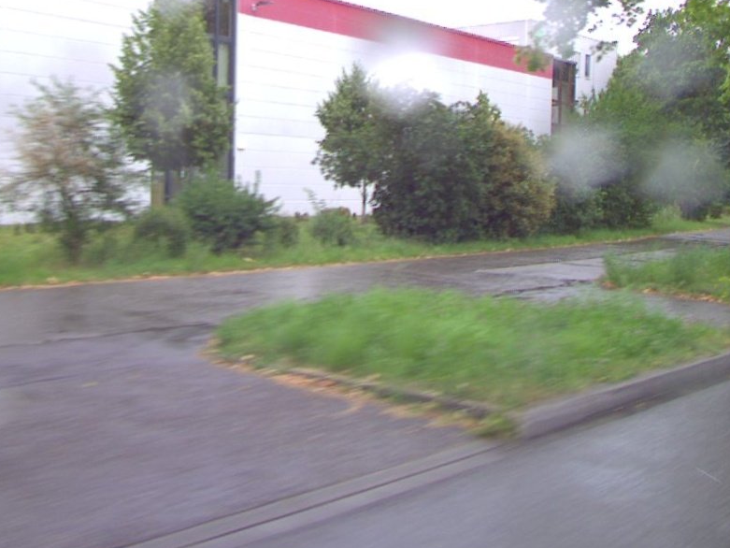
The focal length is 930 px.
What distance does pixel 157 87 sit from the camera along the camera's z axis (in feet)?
80.2

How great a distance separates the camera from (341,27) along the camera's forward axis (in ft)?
128

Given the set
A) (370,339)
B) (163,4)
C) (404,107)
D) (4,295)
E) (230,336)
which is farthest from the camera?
(163,4)

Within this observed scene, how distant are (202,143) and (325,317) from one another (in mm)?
16057

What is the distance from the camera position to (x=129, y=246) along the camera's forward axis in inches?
588

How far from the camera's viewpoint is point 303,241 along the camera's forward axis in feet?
58.8

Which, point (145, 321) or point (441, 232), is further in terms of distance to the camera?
point (441, 232)

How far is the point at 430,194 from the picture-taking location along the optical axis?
2108cm

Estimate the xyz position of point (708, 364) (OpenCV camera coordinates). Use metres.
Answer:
(2.98, 0.74, 8.68)

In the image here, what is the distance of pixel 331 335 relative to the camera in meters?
7.91

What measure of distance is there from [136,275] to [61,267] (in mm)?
1209

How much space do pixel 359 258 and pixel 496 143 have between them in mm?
7475

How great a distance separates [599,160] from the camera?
2891 centimetres

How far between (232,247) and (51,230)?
318 centimetres

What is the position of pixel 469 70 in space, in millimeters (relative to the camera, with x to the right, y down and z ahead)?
(5312, -9999, 47821)

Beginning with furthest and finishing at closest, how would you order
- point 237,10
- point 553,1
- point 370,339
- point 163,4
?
point 237,10 > point 163,4 > point 553,1 > point 370,339

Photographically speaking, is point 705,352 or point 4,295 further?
point 4,295

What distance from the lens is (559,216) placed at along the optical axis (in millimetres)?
26032

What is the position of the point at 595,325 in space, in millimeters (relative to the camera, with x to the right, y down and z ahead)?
(2119, 444, 9021)

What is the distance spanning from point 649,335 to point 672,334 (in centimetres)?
28

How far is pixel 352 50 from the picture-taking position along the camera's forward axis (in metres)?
39.8

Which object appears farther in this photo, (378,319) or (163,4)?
(163,4)

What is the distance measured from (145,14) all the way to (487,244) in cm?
1147
